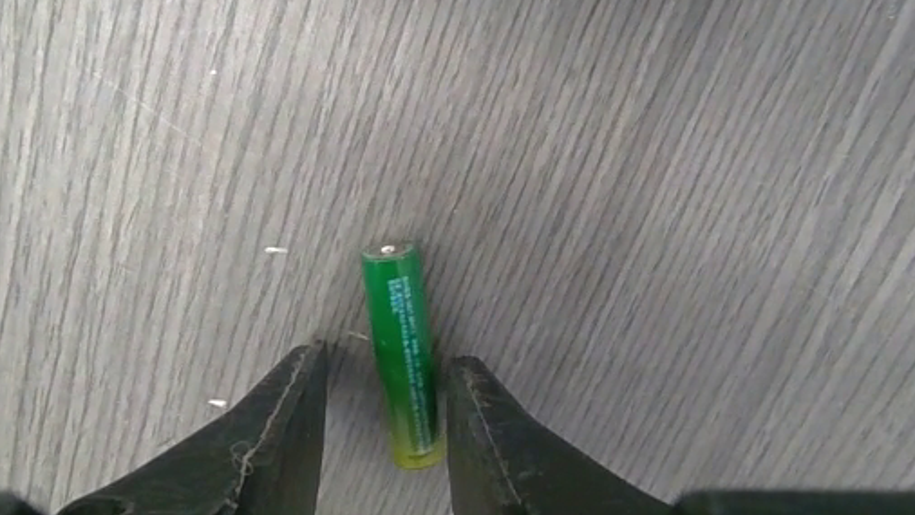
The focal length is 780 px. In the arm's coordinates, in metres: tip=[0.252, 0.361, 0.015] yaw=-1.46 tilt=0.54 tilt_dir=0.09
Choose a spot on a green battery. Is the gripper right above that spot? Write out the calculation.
Green battery: pixel (391, 261)
Going straight down, the gripper lands at: (382, 365)
Gap right in the image ≈ 0.001 m
Gap up in the image ≈ 0.022 m
Image right, in the arm's axes = (cos(yaw), sin(yaw)) = (cos(-1.46), sin(-1.46)) = (0.111, -0.994)
Image up, in the arm's axes = (-sin(yaw), cos(yaw)) = (0.994, 0.111)
Move = gap right × image right + gap up × image up = 0.001 × (0.111, -0.994) + 0.022 × (0.994, 0.111) = (0.022, 0.001) m
Goal = tip + move = (0.252, 0.361) + (0.022, 0.001) = (0.274, 0.362) m
Length of the move = √(0.022² + 0.001²) = 0.022 m
Lined up (within 0.02 m)? 0.022 ≥ 0.02, so no
